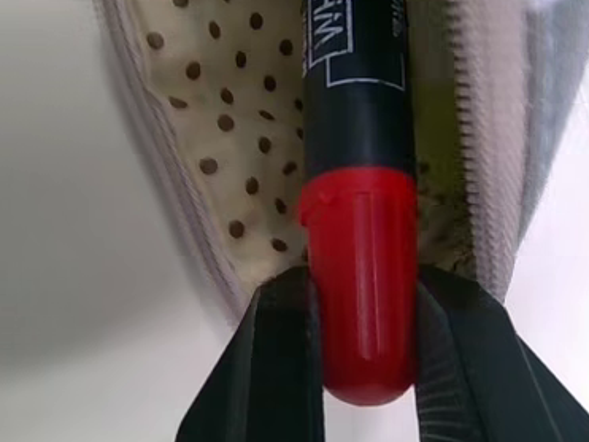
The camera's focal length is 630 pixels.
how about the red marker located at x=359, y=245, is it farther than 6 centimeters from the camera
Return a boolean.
true
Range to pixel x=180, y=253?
~14.0 centimeters
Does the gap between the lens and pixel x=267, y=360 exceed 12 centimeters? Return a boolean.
false
